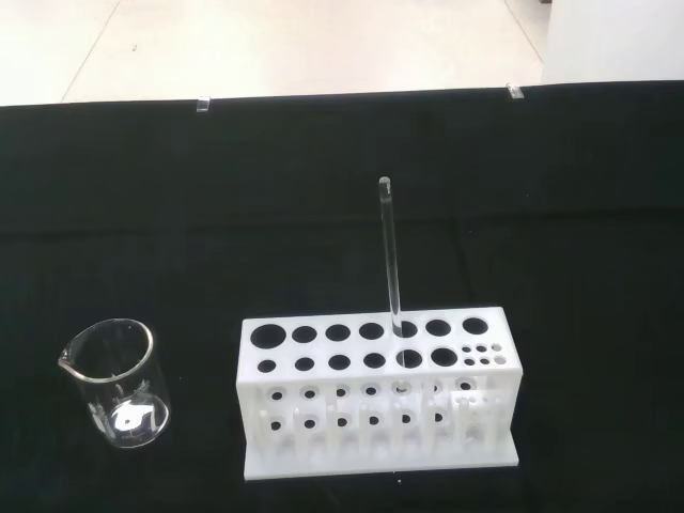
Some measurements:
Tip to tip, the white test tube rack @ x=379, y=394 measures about 9.0 inches.
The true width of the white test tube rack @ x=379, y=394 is 5.2 inches.
